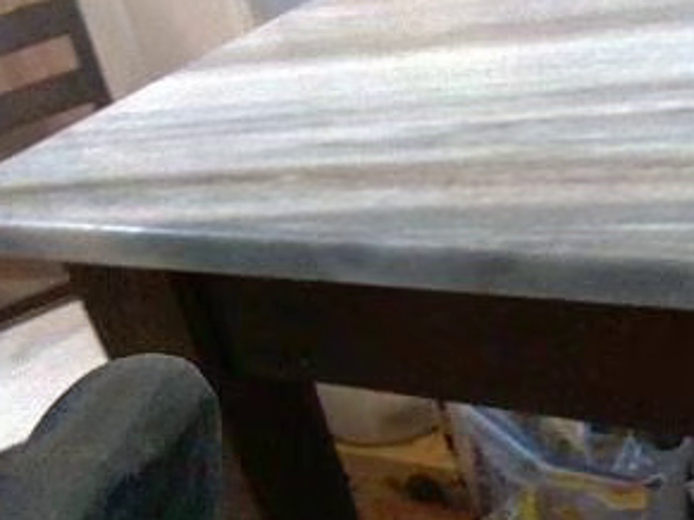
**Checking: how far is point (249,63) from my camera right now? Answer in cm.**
55.5 centimetres

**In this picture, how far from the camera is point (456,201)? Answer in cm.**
32.1 centimetres

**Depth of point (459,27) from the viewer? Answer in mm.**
519 millimetres

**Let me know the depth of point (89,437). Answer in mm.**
81 millimetres

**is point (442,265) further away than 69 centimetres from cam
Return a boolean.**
False

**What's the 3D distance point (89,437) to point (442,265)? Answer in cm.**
22.1 centimetres

